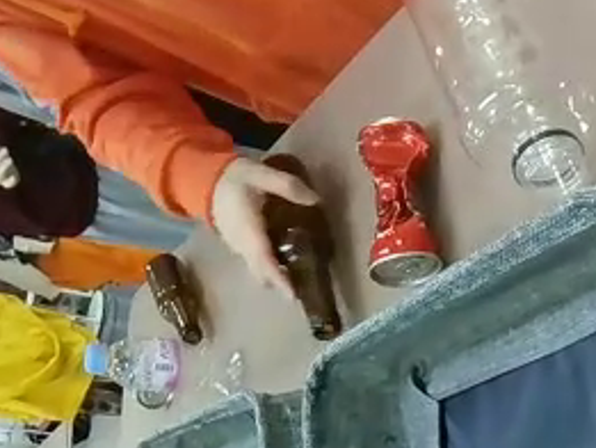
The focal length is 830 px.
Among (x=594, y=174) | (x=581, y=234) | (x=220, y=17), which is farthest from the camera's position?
(x=220, y=17)

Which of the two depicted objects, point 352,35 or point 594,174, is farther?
point 352,35

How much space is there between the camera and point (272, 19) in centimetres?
79.0

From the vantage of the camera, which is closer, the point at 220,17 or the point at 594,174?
the point at 594,174

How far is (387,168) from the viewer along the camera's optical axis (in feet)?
1.985

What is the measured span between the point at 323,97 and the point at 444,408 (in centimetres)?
38.9

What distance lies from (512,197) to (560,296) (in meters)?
0.116

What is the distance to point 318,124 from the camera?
0.823m

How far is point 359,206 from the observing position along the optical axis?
0.712 metres

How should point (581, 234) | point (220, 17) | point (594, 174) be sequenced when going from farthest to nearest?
1. point (220, 17)
2. point (594, 174)
3. point (581, 234)

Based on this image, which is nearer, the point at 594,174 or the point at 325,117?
the point at 594,174

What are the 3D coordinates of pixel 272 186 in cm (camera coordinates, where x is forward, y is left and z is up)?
(72.4, 2.2, 3.3)

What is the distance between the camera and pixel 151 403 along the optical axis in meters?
1.088

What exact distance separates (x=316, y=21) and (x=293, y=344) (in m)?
0.311

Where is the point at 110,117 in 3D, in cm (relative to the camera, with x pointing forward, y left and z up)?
(83.0, 19.0, 11.1)

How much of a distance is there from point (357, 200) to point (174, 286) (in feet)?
1.306

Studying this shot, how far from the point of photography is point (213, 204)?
2.516 ft

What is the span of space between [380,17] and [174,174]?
0.251 m

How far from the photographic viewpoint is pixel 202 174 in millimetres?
773

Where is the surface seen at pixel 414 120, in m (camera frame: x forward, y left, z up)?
(0.656, -0.093, 0.084)

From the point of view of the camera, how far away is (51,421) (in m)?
2.671

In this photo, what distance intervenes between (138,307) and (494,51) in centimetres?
88.6

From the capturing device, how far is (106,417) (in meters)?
2.667
